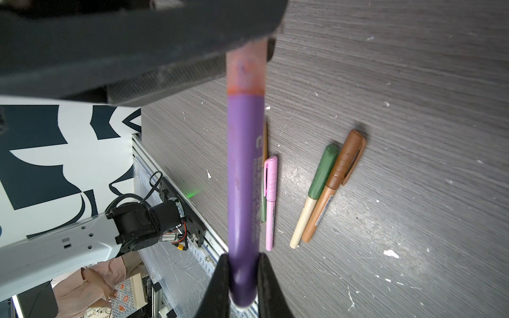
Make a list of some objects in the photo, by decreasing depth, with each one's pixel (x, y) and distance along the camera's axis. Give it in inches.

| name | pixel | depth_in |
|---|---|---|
| pink marker | [270, 165] | 9.0 |
| green and beige marker | [330, 154] | 7.1 |
| brown marker | [352, 148] | 6.5 |

